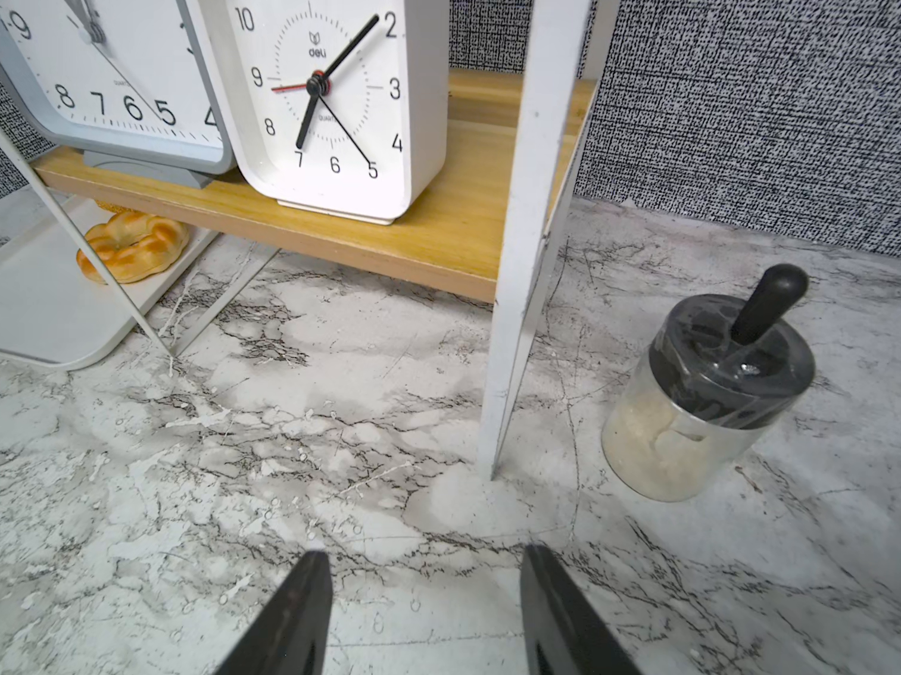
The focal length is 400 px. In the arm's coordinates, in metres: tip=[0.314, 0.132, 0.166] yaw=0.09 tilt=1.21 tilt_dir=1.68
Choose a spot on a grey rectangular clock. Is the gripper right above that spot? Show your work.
Grey rectangular clock: pixel (114, 80)
Spot straight below the gripper: (440, 668)
Gap right in the picture ≈ -0.152 m
Gap up in the picture ≈ 0.191 m
Picture right, in the arm's axes = (cos(yaw), sin(yaw)) = (cos(0.09), sin(0.09)) = (0.996, 0.090)
Picture up, in the arm's axes = (-sin(yaw), cos(yaw)) = (-0.090, 0.996)
Move = gap right * picture right + gap up * picture up = -0.152 * (0.996, 0.090) + 0.191 * (-0.090, 0.996) = (-0.169, 0.177) m
Target = tip + move = (0.314, 0.132) + (-0.169, 0.177) = (0.145, 0.309) m
Length of the move = sqrt((-0.169)^2 + 0.177^2) = 0.245 m
Lined up (within 0.02 m)? 0.245 >= 0.02, so no
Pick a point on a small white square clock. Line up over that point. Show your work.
Small white square clock: pixel (332, 105)
Spot straight below the gripper: (440, 668)
Gap right in the picture ≈ -0.036 m
Gap up in the picture ≈ 0.145 m
Picture right, in the arm's axes = (cos(yaw), sin(yaw)) = (cos(0.09), sin(0.09)) = (0.996, 0.090)
Picture up, in the arm's axes = (-sin(yaw), cos(yaw)) = (-0.090, 0.996)
Move = gap right * picture right + gap up * picture up = -0.036 * (0.996, 0.090) + 0.145 * (-0.090, 0.996) = (-0.049, 0.141) m
Target = tip + move = (0.314, 0.132) + (-0.049, 0.141) = (0.265, 0.273) m
Length of the move = sqrt((-0.049)^2 + 0.141^2) = 0.149 m
Lined up to begin with (within 0.02 m)? 0.149 >= 0.02, so no
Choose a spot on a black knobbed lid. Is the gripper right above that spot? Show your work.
Black knobbed lid: pixel (703, 402)
Spot straight below the gripper: (440, 668)
Gap right in the picture ≈ 0.128 m
Gap up in the picture ≈ 0.085 m
Picture right, in the arm's axes = (cos(yaw), sin(yaw)) = (cos(0.09), sin(0.09)) = (0.996, 0.090)
Picture up, in the arm's axes = (-sin(yaw), cos(yaw)) = (-0.090, 0.996)
Move = gap right * picture right + gap up * picture up = 0.128 * (0.996, 0.090) + 0.085 * (-0.090, 0.996) = (0.120, 0.096) m
Target = tip + move = (0.314, 0.132) + (0.120, 0.096) = (0.434, 0.228) m
Length of the move = sqrt(0.120^2 + 0.096^2) = 0.154 m
Lined up (within 0.02 m)? 0.154 >= 0.02, so no
